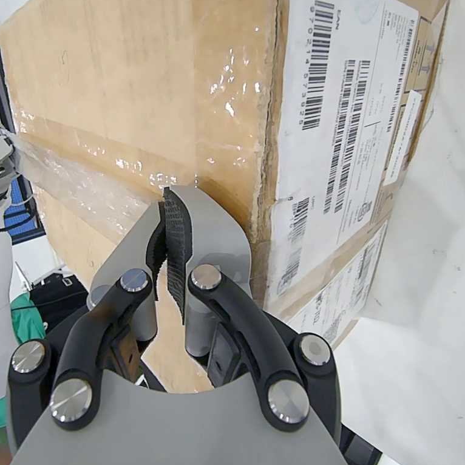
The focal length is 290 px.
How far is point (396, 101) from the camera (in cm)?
12.9
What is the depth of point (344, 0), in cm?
7.5
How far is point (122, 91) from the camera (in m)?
0.125
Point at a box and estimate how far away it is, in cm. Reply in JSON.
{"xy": [250, 46], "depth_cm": 7.0}
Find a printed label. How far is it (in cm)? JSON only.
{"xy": [349, 37], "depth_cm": 8.3}
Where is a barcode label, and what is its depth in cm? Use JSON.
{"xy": [323, 10], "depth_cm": 7.0}
